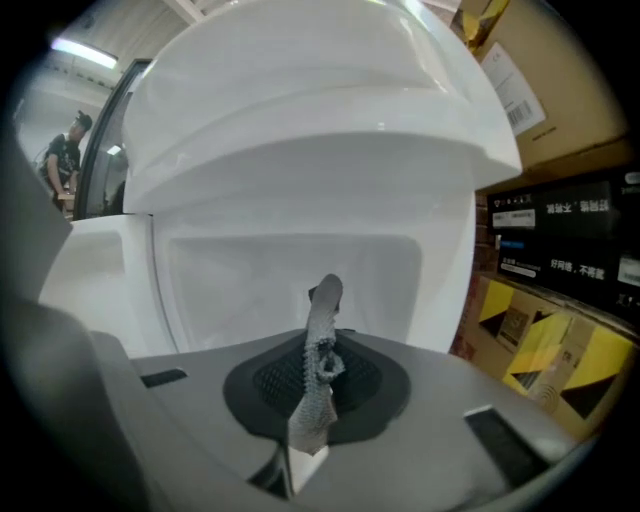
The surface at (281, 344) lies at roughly 7 centimeters from the camera.
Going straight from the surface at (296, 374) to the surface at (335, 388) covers 3 centimeters.
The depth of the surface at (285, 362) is 7 centimeters.
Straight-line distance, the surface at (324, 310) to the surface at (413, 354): 6 centimeters.
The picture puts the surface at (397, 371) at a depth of 5 centimeters.
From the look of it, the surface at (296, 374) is 7 centimeters from the camera.
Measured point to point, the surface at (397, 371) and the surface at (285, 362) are 5 centimeters apart.
